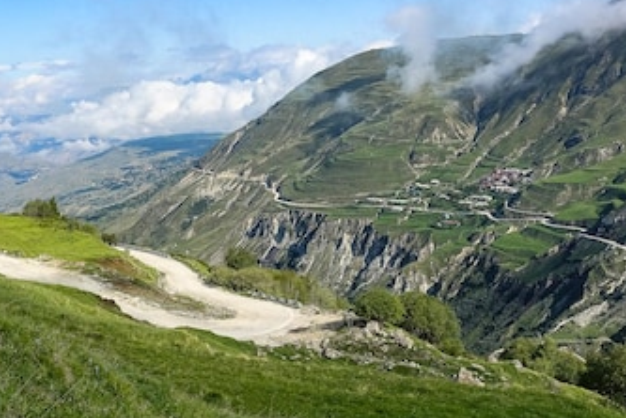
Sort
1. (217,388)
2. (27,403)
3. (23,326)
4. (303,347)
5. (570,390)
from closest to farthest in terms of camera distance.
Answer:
(27,403)
(23,326)
(217,388)
(303,347)
(570,390)

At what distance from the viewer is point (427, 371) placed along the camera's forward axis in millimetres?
54392

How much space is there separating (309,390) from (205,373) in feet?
16.3

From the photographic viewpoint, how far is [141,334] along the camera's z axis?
1630 inches

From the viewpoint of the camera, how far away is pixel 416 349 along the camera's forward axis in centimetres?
7111

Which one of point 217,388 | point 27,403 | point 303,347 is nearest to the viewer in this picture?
point 27,403

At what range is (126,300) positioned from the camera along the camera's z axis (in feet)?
254

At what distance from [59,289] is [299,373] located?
34.2 meters

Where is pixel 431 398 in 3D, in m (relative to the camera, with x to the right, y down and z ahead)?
(5.64, 9.29, 33.74)

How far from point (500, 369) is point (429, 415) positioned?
45.6 m

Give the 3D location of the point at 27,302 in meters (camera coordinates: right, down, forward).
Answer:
(-18.59, 6.11, 40.64)

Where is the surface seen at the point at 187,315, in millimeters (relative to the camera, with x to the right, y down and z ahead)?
(-14888, 12467, 75688)

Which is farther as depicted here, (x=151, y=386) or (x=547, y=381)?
(x=547, y=381)

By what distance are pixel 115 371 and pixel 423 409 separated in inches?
740

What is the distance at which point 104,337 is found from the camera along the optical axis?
34718mm

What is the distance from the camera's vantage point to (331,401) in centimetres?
3044

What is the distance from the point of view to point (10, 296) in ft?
140

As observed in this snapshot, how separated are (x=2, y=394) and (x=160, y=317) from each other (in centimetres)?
6065

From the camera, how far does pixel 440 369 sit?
193ft

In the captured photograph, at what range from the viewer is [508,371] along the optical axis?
73625 millimetres

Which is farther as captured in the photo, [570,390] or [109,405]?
[570,390]

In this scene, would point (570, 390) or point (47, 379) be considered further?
point (570, 390)

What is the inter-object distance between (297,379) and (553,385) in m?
50.7
